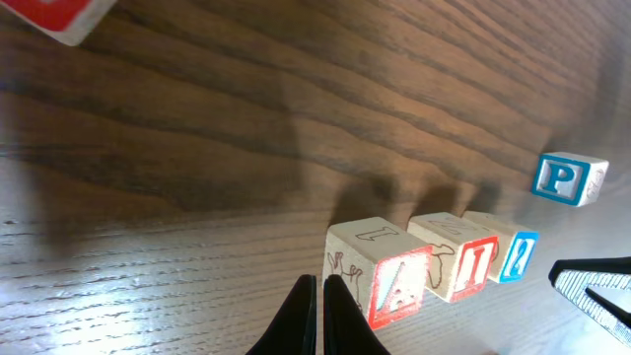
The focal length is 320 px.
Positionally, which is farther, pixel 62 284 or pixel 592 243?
pixel 592 243

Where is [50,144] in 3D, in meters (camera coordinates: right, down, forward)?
(-0.064, -0.008, 0.076)

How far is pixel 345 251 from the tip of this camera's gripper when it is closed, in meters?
0.028

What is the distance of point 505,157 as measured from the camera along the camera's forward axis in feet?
0.635

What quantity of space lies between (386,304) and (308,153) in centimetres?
6.2

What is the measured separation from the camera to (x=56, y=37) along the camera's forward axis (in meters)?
0.071

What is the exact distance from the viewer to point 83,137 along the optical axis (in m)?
0.079

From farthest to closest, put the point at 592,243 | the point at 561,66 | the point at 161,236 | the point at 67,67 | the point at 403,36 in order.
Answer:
the point at 592,243 > the point at 561,66 > the point at 403,36 > the point at 161,236 > the point at 67,67

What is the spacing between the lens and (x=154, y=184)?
91 millimetres

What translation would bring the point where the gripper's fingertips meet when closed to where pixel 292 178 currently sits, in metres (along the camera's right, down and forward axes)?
(-0.008, -0.033, 0.020)

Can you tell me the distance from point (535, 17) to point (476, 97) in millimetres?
59

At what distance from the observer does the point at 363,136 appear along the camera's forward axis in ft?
0.420

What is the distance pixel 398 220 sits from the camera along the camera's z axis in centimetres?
15.5

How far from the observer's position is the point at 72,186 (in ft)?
0.264

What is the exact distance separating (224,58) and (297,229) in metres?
0.065

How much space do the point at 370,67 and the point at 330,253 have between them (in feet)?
0.244

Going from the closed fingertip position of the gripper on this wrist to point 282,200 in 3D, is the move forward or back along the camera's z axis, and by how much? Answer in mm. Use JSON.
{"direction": "forward", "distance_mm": 20}

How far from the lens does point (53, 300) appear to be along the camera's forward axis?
85mm

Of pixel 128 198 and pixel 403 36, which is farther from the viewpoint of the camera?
pixel 403 36

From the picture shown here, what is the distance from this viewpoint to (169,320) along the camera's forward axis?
0.344 feet

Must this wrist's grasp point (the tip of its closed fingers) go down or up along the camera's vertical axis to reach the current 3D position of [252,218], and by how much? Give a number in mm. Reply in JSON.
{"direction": "up", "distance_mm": 20}

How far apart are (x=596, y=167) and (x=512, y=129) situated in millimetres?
66

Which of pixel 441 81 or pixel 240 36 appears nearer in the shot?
pixel 240 36

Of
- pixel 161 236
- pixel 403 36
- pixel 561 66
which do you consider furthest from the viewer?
pixel 561 66

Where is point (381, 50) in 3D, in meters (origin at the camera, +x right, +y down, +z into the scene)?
(0.024, -0.048, 0.121)

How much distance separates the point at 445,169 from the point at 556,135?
123 millimetres

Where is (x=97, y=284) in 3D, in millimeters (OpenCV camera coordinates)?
(-63, 30, 90)
